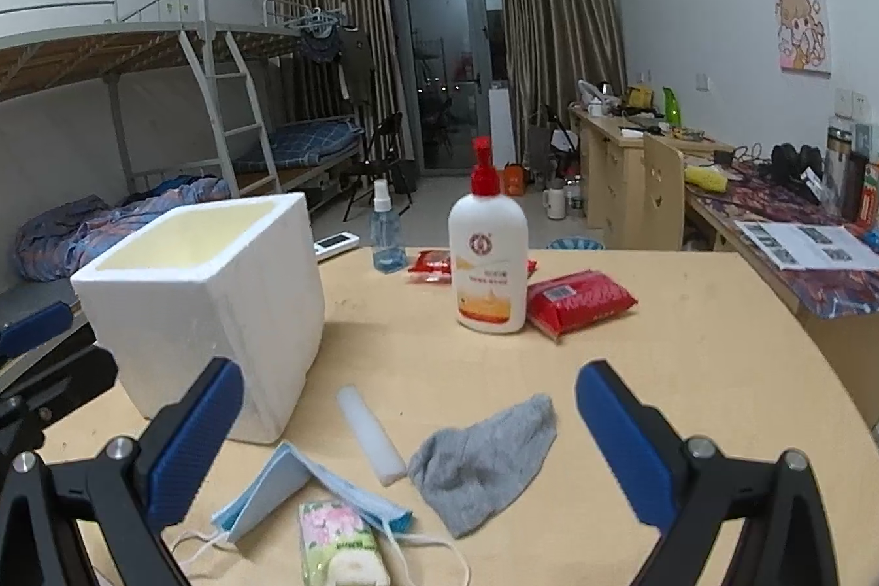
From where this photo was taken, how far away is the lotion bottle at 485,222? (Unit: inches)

14.3 inches

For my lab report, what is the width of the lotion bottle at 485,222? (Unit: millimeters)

76 millimeters

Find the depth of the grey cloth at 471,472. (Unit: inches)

9.0 inches

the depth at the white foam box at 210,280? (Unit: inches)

9.0 inches

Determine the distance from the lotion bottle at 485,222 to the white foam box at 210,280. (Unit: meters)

0.240 meters

